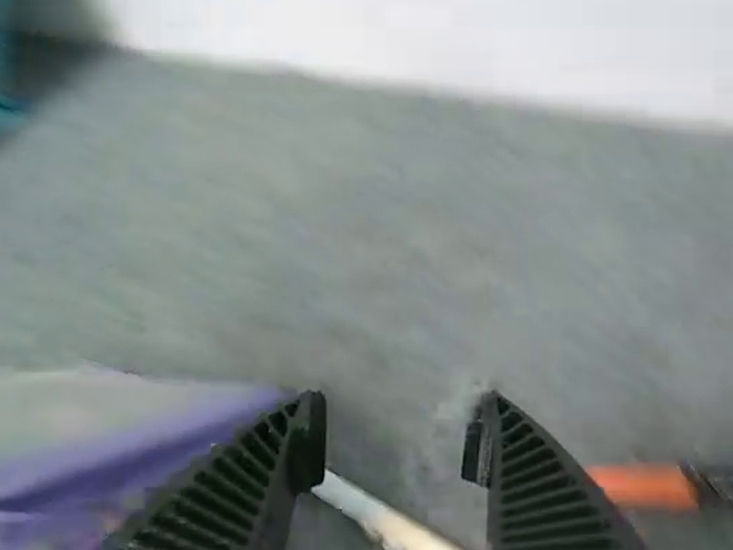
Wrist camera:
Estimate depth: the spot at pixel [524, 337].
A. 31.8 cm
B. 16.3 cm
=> A
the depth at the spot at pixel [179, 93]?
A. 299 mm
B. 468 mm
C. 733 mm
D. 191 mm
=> B
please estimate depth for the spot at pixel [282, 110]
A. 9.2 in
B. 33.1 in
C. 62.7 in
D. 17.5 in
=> D
